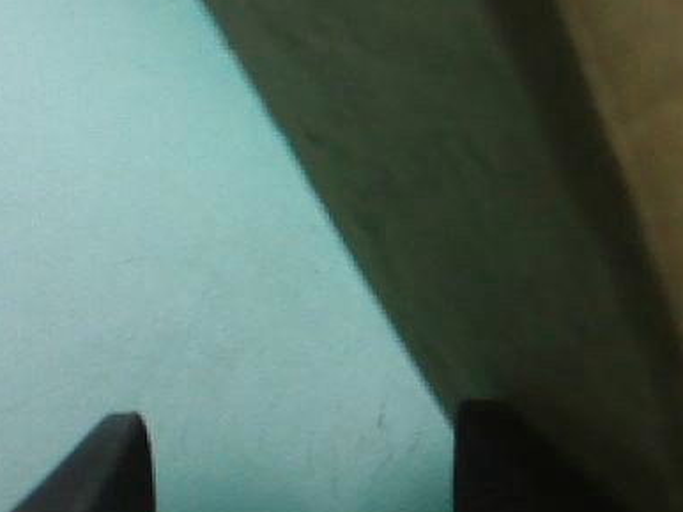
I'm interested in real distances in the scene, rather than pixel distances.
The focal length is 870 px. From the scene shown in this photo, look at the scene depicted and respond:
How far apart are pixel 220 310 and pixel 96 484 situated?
1.087ft

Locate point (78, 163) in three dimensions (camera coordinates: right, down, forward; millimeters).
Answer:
(-158, -55, 519)

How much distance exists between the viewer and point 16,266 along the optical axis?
48.6 centimetres

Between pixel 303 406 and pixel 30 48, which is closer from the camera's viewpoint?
pixel 303 406

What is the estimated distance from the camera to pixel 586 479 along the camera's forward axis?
9.6 centimetres

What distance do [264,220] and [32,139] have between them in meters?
0.193

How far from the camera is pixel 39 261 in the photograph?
0.487 m

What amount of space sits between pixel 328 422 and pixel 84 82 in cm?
31.2

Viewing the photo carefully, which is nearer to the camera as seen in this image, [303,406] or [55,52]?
[303,406]

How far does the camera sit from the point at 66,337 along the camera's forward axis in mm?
450

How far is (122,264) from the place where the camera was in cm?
46.2

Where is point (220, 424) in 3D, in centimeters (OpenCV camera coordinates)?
(-5.3, 7.4, 38.3)

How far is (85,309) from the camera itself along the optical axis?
1.491ft

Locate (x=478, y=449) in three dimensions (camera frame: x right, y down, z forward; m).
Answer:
(0.016, 0.023, 0.106)

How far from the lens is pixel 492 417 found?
0.110 metres

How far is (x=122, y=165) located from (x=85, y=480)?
1.404 ft

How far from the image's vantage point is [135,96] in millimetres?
541

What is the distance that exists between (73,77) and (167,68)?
0.227 feet

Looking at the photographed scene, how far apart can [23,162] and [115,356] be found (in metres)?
0.175

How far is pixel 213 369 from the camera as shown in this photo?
40.4 cm

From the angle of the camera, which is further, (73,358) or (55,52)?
(55,52)
